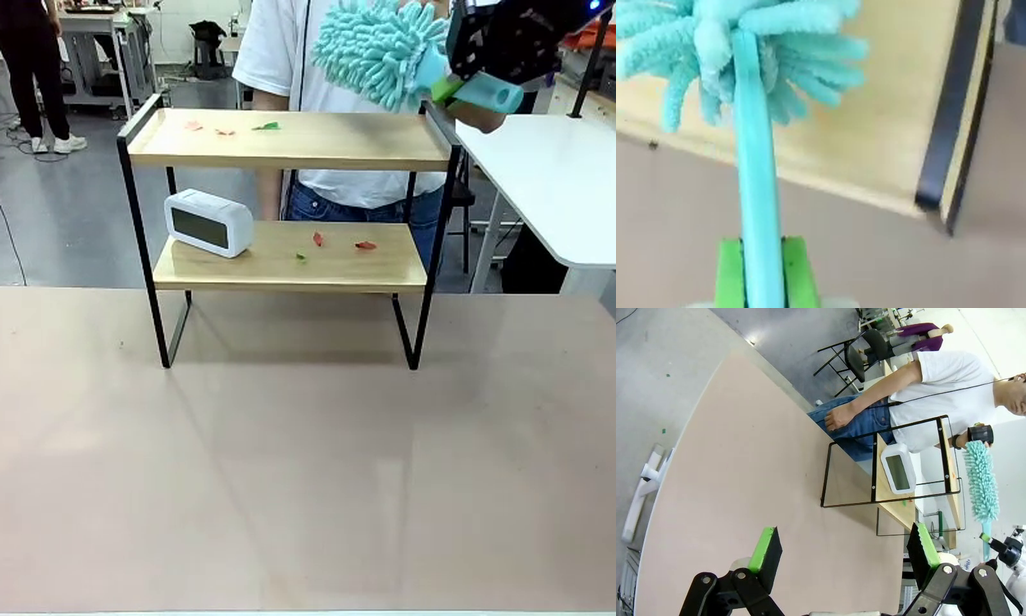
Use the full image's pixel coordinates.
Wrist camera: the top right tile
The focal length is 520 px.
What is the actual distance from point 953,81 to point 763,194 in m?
0.143

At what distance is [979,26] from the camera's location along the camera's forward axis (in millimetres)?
237

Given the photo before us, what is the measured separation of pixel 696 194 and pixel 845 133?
43.1 cm

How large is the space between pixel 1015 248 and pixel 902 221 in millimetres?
130

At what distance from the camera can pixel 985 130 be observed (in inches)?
21.94

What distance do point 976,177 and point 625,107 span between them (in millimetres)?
396

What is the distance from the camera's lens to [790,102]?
0.520ft

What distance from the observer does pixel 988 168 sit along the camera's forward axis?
21.61 inches

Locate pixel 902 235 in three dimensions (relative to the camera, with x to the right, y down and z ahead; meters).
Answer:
(0.092, 0.090, 0.560)

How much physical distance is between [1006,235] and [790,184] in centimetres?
25.6

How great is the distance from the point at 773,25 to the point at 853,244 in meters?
0.461

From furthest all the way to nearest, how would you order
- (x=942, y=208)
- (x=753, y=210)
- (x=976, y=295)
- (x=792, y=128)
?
(x=976, y=295), (x=792, y=128), (x=942, y=208), (x=753, y=210)

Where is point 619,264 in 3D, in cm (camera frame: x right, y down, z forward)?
(-26.9, 15.3, 64.4)

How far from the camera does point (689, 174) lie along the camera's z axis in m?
0.642

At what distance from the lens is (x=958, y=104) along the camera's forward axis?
0.760ft

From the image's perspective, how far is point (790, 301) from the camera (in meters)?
0.119

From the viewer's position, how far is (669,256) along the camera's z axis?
0.628 m

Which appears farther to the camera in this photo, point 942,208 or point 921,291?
point 921,291

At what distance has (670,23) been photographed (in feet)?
0.453

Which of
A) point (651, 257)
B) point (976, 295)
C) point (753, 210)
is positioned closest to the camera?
point (753, 210)

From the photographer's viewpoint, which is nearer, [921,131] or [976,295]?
[921,131]

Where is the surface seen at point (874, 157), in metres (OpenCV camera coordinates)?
(0.025, 0.002, 0.237)

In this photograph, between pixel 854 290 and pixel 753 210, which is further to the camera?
pixel 854 290
